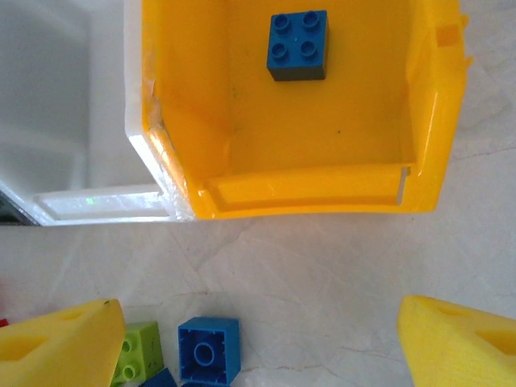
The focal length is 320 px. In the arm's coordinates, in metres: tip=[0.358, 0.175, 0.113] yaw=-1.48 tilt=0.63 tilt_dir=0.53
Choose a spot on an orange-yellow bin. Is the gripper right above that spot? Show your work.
Orange-yellow bin: pixel (357, 140)
Going straight down, the gripper lands at: (309, 270)
Error right in the image ≈ 0.030 m
Error up in the image ≈ 0.075 m
Image right, in the arm's axes = (cos(yaw), sin(yaw)) = (cos(-1.48), sin(-1.48)) = (0.091, -0.996)
Image up, in the arm's axes = (-sin(yaw), cos(yaw)) = (0.996, 0.091)
Move = error right · image right + error up · image up = 0.030 · (0.091, -0.996) + 0.075 · (0.996, 0.091) = (0.077, -0.023) m
Target = tip + move = (0.358, 0.175) + (0.077, -0.023) = (0.435, 0.152) m
Distance to move = √(0.077² + (-0.023)²) = 0.080 m
Lined up (within 0.02 m)? 0.080 ≥ 0.02, so no
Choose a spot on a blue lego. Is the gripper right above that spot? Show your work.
Blue lego: pixel (298, 38)
Going straight down, the gripper lands at: (309, 270)
Error right in the image ≈ 0.002 m
Error up in the image ≈ 0.129 m
Image right, in the arm's axes = (cos(yaw), sin(yaw)) = (cos(-1.48), sin(-1.48)) = (0.091, -0.996)
Image up, in the arm's axes = (-sin(yaw), cos(yaw)) = (0.996, 0.091)
Move = error right · image right + error up · image up = 0.002 · (0.091, -0.996) + 0.129 · (0.996, 0.091) = (0.129, 0.010) m
Target = tip + move = (0.358, 0.175) + (0.129, 0.010) = (0.487, 0.185) m
Distance to move = √(0.129² + 0.010²) = 0.129 m
Lined up (within 0.02 m)? 0.129 ≥ 0.02, so no
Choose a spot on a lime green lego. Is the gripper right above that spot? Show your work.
Lime green lego: pixel (140, 359)
Going straight down, the gripper lands at: (309, 270)
Error right in the image ≈ -0.106 m
Error up in the image ≈ -0.057 m
Image right, in the arm's axes = (cos(yaw), sin(yaw)) = (cos(-1.48), sin(-1.48)) = (0.091, -0.996)
Image up, in the arm's axes = (-sin(yaw), cos(yaw)) = (0.996, 0.091)
Move = error right · image right + error up · image up = -0.106 · (0.091, -0.996) + (-0.057) · (0.996, 0.091) = (-0.066, 0.100) m
Target = tip + move = (0.358, 0.175) + (-0.066, 0.100) = (0.292, 0.275) m
Distance to move = √((-0.066)² + 0.100²) = 0.120 m
Lined up (within 0.02 m)? 0.120 ≥ 0.02, so no
